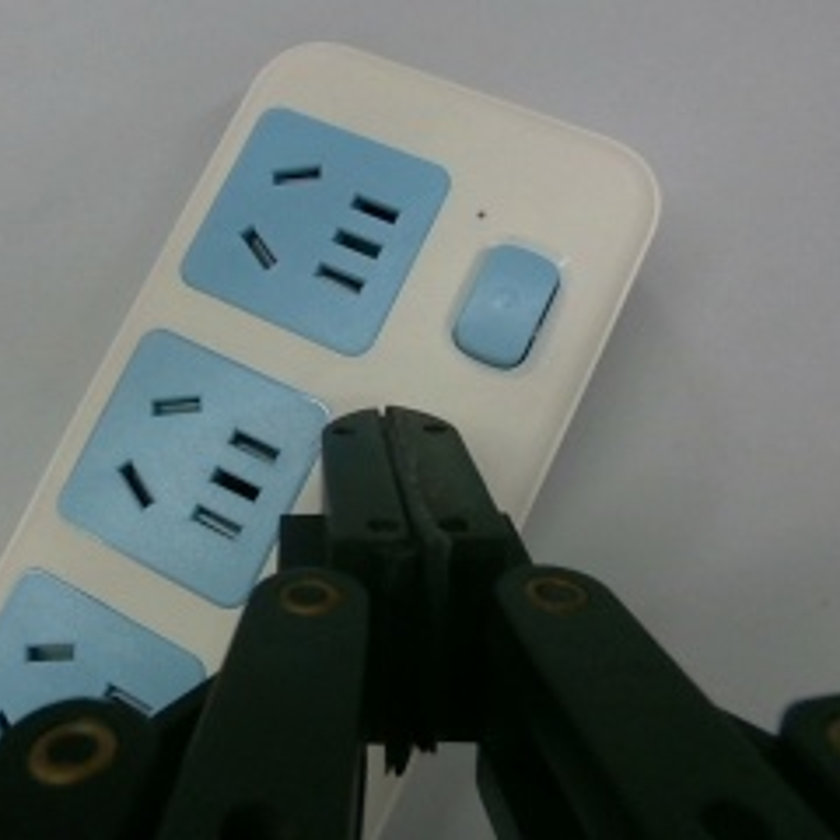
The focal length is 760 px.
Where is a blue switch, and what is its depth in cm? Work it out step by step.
Pixel: (502, 302)
Endpoints: (479, 357), (529, 249)
Span in pixels = sqrt((529 - 479)^2 + (357 - 249)^2) = 119 px
Real span ≈ 1.8 cm
Depth = focal length * real span / span in pixels = 760 * 1.8 / 119 = 11.5 cm
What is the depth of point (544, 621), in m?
0.067
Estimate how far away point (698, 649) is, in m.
0.130
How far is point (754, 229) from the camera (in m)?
0.142
